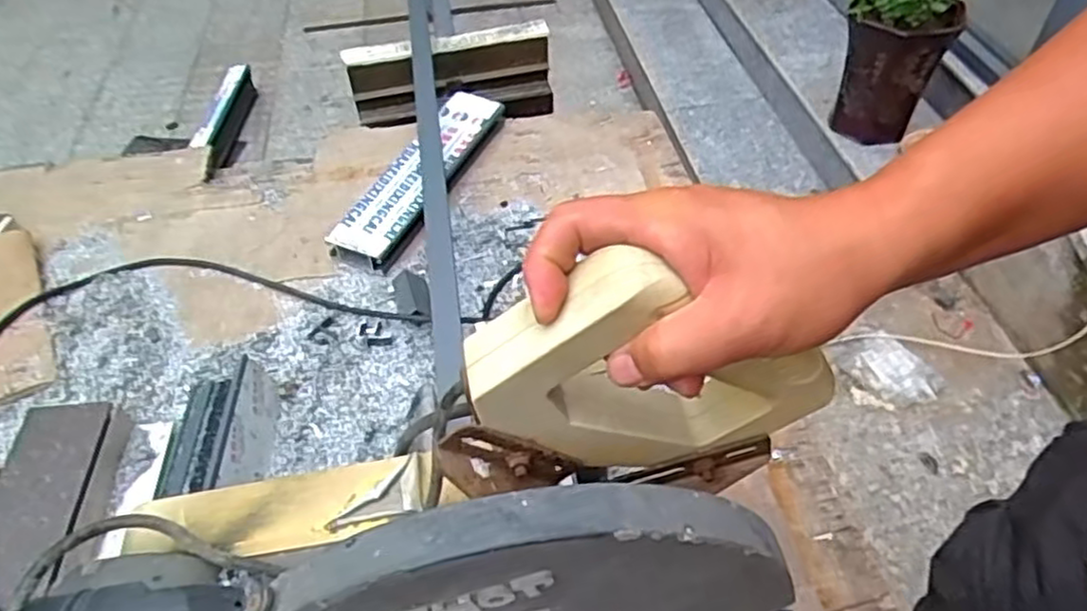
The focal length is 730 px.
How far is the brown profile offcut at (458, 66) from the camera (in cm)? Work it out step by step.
Opposite edges: (352, 95), (549, 66)
Actual size: about 30.4 cm
Size in the image = sqrt((549 - 352)^2 + (95 - 66)^2) = 199 px
Depth = focal length * actual size / size in the image = 730 * 30.4 / 199 = 111.5 cm
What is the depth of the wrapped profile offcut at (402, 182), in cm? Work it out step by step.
Opposite edges: (485, 98), (349, 263)
Actual size: about 28.4 cm
Size in the image = sqrt((485 - 349)^2 + (263 - 98)^2) = 214 px
Depth = focal length * actual size / size in the image = 730 * 28.4 / 214 = 96.9 cm
